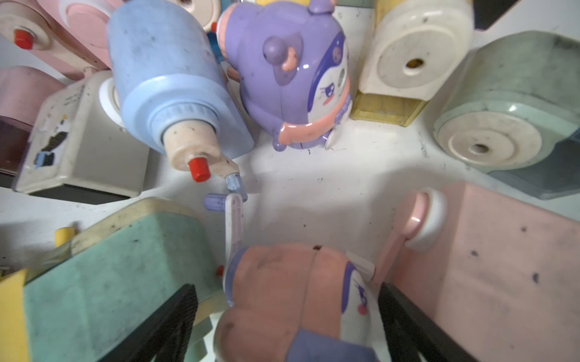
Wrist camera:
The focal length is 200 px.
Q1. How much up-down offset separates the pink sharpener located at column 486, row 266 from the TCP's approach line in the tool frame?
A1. Up: 1.9 cm.

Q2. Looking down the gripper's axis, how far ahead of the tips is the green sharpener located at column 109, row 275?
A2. 0.6 cm.

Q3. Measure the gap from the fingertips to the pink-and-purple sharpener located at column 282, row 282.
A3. 1.1 cm.

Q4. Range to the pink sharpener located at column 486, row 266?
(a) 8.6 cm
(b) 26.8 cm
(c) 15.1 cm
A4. a

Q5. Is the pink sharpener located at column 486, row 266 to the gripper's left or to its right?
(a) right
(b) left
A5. a

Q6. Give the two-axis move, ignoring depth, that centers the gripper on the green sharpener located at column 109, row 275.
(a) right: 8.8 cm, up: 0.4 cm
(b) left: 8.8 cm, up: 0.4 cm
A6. b

